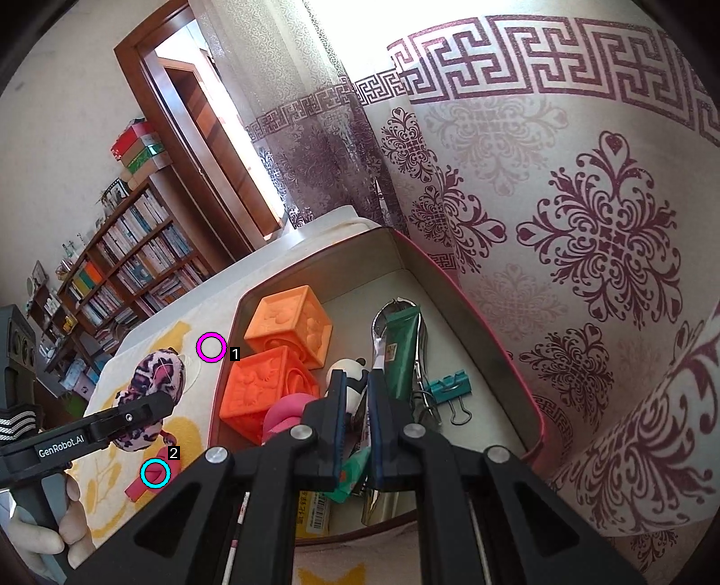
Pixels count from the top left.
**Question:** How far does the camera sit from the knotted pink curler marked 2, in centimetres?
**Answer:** Around 19 centimetres

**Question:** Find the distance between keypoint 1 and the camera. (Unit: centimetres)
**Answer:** Around 35 centimetres

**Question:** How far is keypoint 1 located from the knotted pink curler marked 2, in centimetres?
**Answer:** Around 20 centimetres

